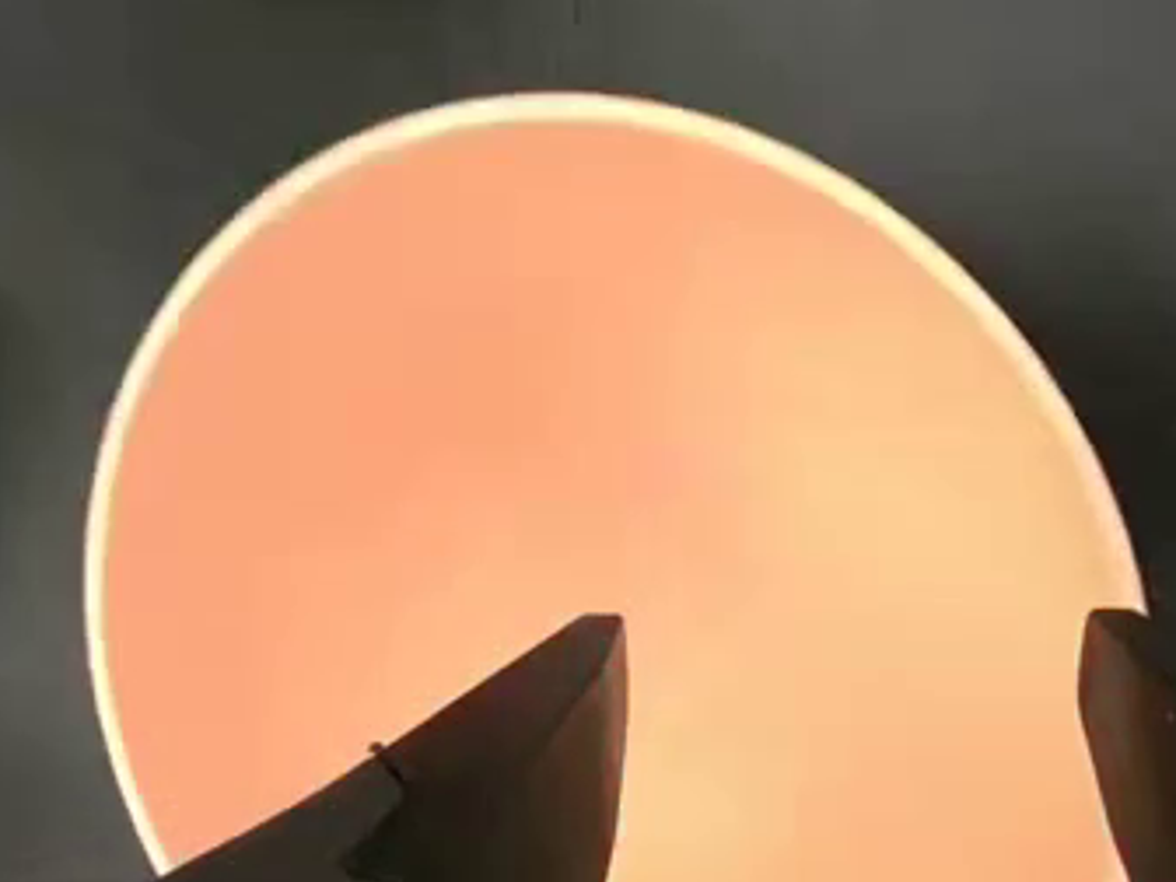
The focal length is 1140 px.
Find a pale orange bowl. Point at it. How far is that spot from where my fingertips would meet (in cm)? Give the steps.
Where the fingertips would meet: pixel (852, 660), depth ~ 10.9 cm
Pale orange bowl: pixel (572, 369), depth ~ 19.0 cm
Ahead = object depth - fingertip depth = 19.0 - 10.9 = 8.1 cm
Right of the fingertips ~ -3.9 cm
Down from the fingertips ~ -3.5 cm
Distance = sqrt(ahead**2 + right**2 + down**2) = sqrt(8.1**2 + (-3.9)**2 + (-3.5)**2) = 9.6 cm
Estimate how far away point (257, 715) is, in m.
0.188
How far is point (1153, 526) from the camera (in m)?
0.197
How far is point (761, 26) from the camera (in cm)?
20.3
